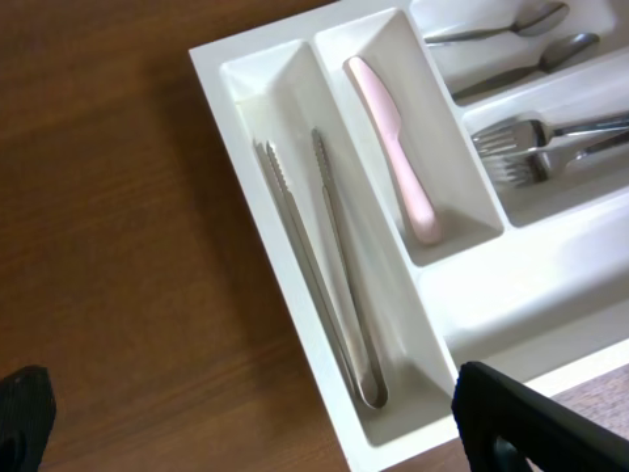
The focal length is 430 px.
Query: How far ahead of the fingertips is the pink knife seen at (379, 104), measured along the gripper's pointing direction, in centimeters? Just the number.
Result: 31.4
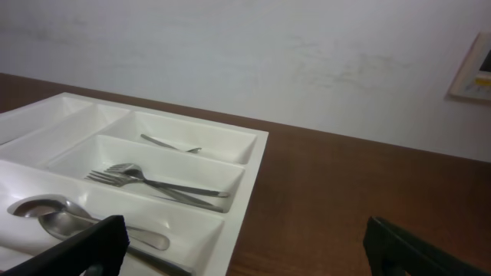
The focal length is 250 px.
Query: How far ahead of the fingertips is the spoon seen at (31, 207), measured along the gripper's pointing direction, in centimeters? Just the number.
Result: 15.0
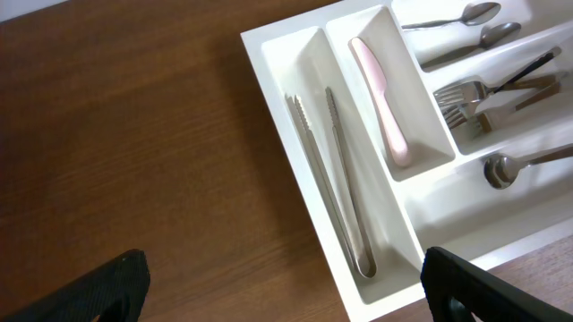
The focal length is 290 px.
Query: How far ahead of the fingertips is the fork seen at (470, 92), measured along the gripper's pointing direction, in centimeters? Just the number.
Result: 29.6
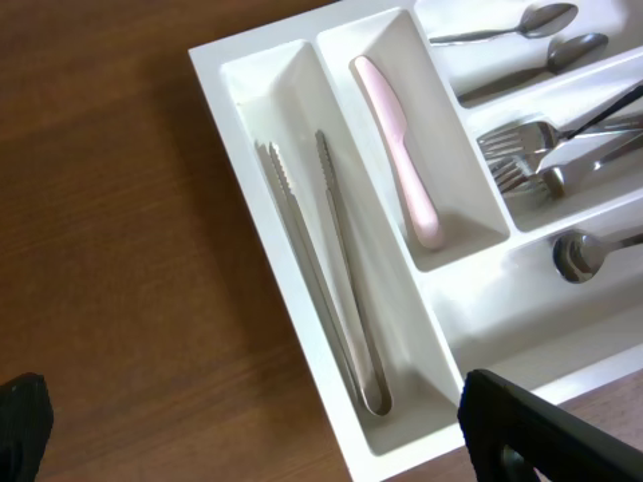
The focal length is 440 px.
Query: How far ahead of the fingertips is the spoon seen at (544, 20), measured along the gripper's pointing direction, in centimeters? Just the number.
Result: 36.1
